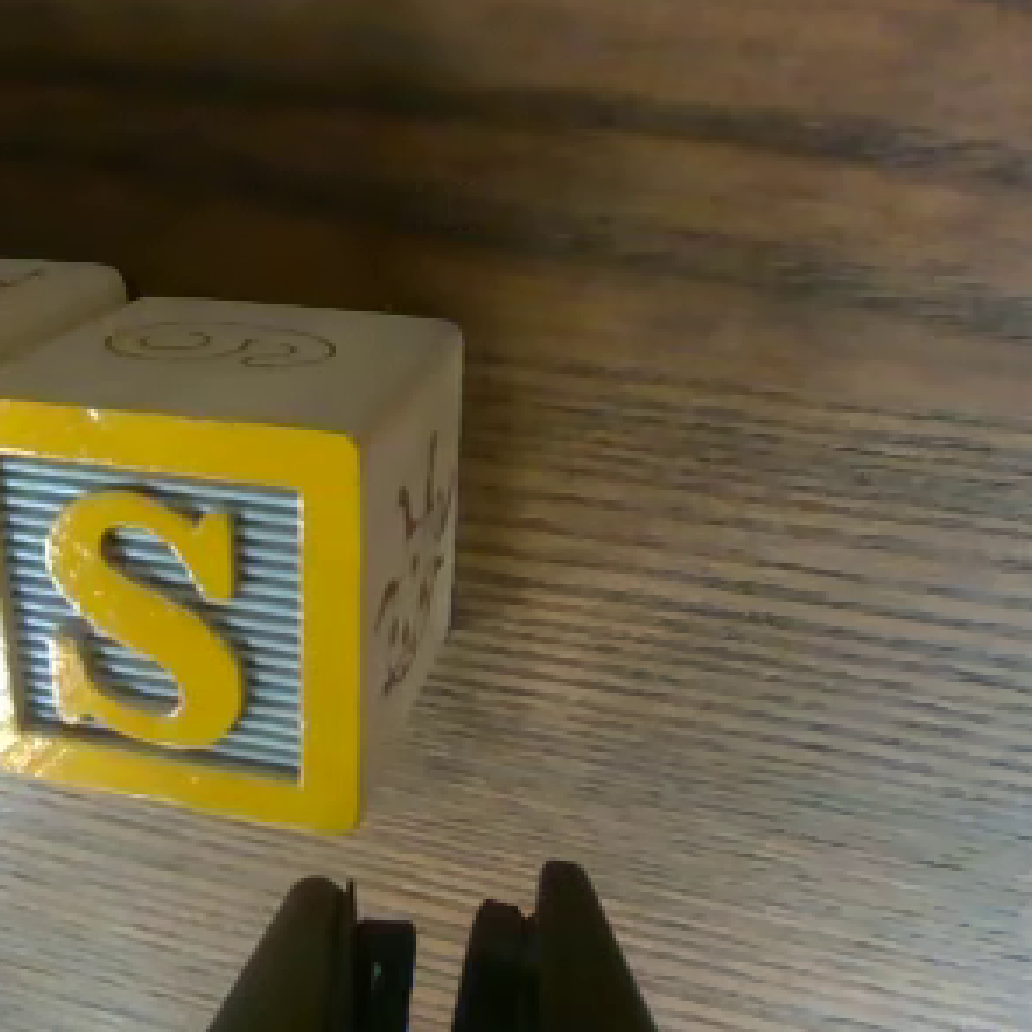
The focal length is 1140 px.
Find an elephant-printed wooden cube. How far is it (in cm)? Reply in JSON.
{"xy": [201, 463], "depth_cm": 7.1}
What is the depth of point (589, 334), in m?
0.092
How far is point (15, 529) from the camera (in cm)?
7.8
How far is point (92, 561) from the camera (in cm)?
7.6
